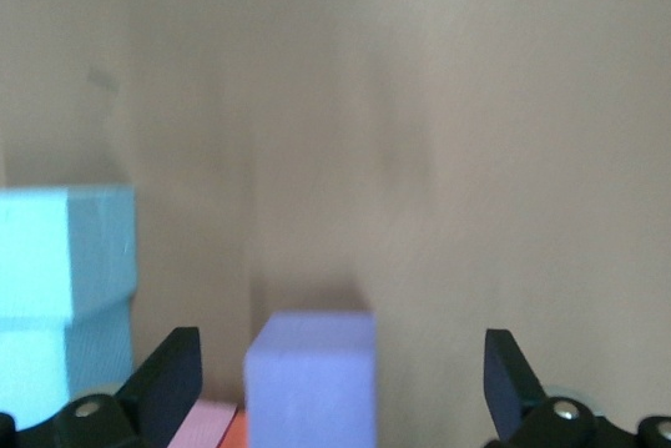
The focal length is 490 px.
Prompt: Say whether the light blue block seen at <50, 291> is less than 10 inches from the pincer tips. Return JSON.
Response: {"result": true}

